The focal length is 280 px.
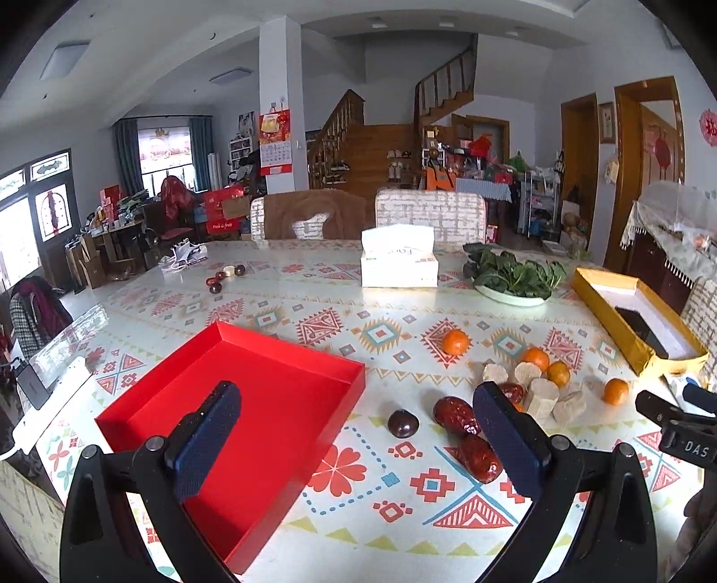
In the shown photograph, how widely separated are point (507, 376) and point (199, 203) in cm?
397.9

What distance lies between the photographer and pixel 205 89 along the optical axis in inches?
154.78

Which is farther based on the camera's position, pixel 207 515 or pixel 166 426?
pixel 166 426

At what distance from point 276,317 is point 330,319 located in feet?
0.296

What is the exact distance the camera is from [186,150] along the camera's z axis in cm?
500.7

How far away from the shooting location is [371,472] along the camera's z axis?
202mm

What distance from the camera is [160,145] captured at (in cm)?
424.2

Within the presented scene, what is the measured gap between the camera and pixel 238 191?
2.548 metres

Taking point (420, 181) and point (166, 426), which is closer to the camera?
point (166, 426)

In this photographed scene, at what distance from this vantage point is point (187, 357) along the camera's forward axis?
12.40 inches

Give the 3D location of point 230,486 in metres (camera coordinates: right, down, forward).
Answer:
(-0.109, 0.159, 0.180)

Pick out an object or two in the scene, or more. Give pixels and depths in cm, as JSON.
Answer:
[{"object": "red tray", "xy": [251, 404], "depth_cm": 26.8}]

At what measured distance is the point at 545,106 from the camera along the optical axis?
275.9 centimetres

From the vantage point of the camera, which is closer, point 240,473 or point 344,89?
point 240,473

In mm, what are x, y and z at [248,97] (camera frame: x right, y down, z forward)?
(-2656, -5009, 4959)

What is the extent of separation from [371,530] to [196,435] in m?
0.167

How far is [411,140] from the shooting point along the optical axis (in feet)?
12.016

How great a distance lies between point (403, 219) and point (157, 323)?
825 mm
